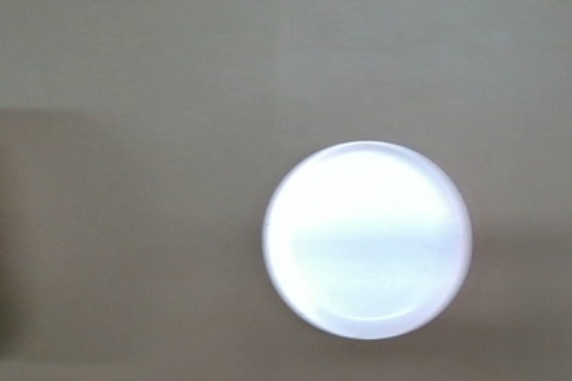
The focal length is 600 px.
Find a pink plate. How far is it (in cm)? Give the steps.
Pixel: (369, 238)
Edges: (262, 240), (472, 240)
Span in the image = 472 - 262 = 210 px
Real span ~ 19.2 cm
Depth = focal length * real span / span in the image = 600 * 19.2 / 210 = 54.9 cm
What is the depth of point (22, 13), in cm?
54.4
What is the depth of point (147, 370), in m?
0.623
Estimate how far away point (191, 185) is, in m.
0.568
